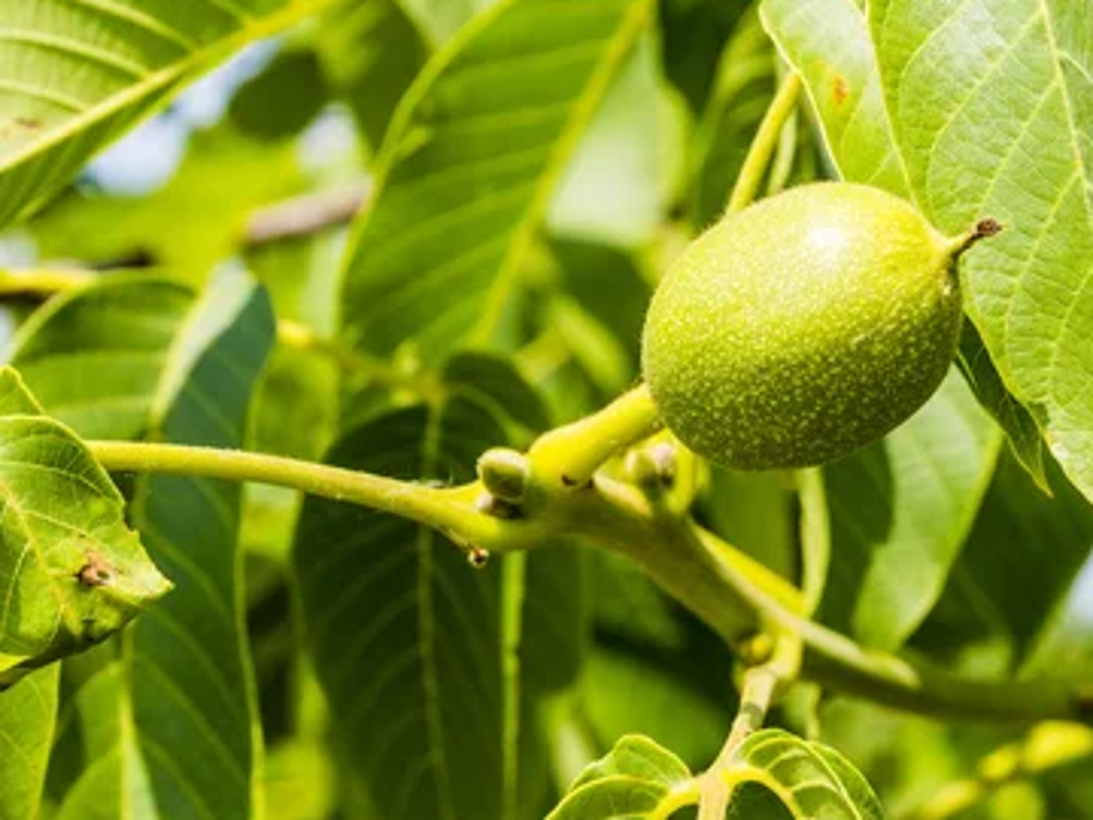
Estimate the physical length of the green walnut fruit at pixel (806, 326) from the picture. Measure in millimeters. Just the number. 45
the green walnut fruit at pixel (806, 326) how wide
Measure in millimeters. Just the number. 31
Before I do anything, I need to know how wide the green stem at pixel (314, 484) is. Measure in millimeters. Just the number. 4
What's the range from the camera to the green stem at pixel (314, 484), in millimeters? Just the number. 378
